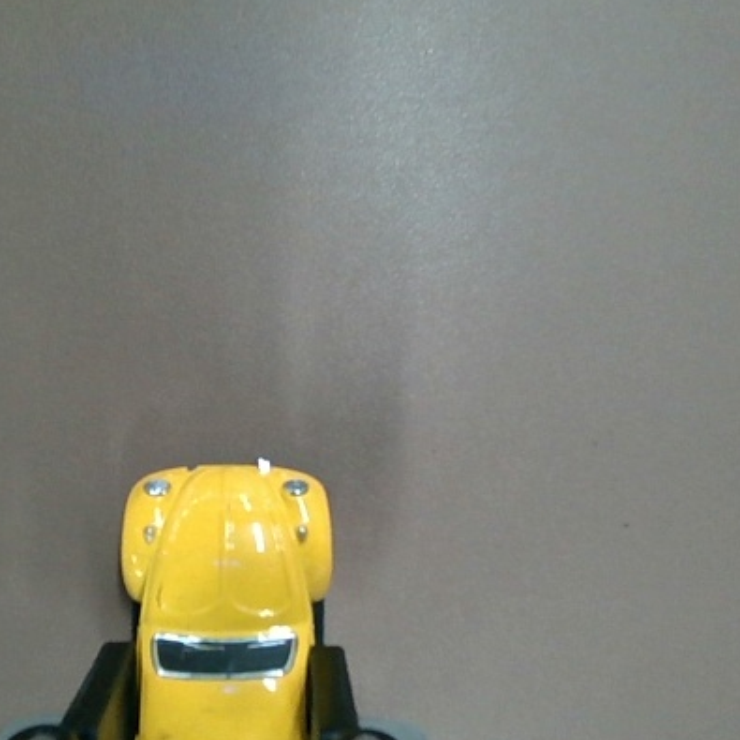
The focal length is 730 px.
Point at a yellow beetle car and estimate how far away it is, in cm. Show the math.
Location: (225, 546)
Endpoints: (137, 665), (306, 665)
Size in pixels = 306 - 137 = 169 px
Actual size ≈ 3.3 cm
Distance from the camera = focal length * actual size / size in pixels = 730 * 3.3 / 169 = 14.3 cm
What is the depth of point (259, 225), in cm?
18.2
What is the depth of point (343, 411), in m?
0.183
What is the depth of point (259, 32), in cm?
18.2
